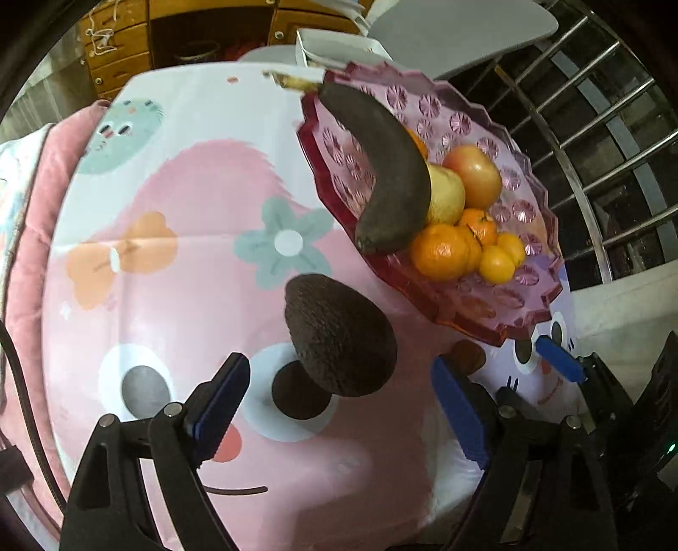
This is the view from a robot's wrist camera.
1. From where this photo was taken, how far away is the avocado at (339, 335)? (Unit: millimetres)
128 mm.
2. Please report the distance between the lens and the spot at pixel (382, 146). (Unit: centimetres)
13.4 cm.
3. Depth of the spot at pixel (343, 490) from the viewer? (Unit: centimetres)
15.1 cm.
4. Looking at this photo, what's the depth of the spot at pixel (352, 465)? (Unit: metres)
0.159 m.
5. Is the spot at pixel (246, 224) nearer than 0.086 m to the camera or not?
No.
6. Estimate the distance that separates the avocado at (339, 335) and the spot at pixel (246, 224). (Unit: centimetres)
11.0 cm.
